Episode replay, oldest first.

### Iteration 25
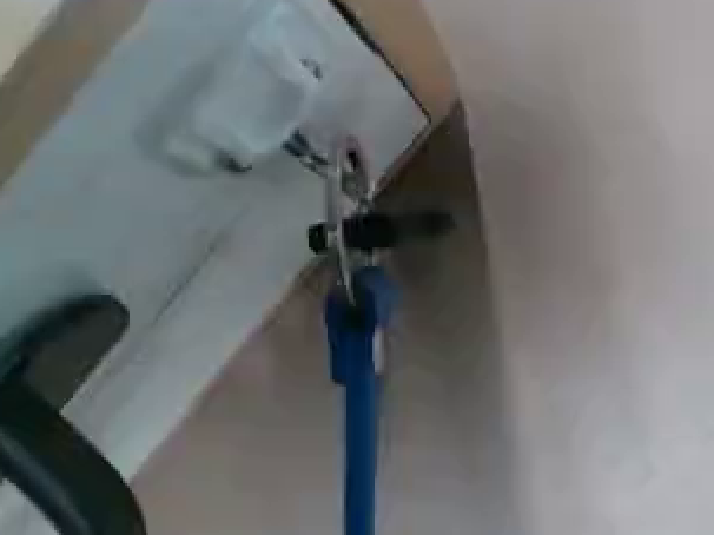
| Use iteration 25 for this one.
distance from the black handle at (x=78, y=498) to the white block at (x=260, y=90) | 6.3 centimetres |

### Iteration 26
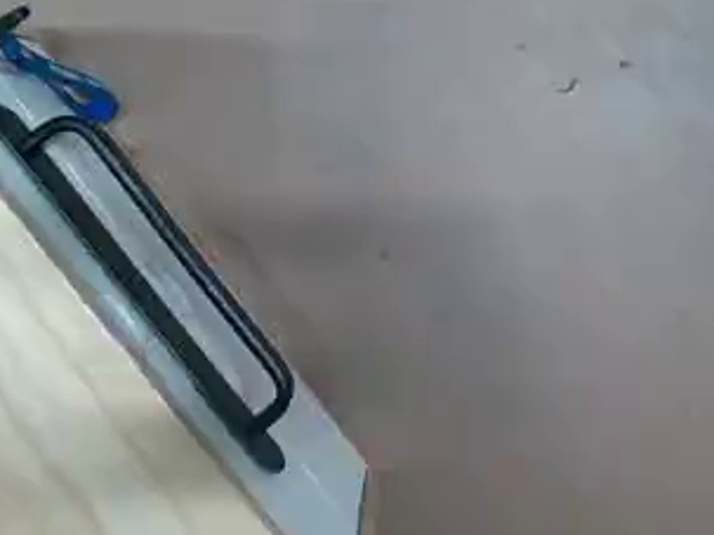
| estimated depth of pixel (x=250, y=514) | 37.7 centimetres |
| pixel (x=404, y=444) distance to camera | 58.4 centimetres |
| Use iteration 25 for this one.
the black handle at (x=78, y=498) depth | 13.2 centimetres |
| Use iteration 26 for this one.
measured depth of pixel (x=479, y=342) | 57.2 centimetres |
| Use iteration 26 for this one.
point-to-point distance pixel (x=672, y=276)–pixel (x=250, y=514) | 31.6 centimetres |
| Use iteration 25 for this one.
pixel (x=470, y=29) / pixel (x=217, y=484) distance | 16.6 centimetres |
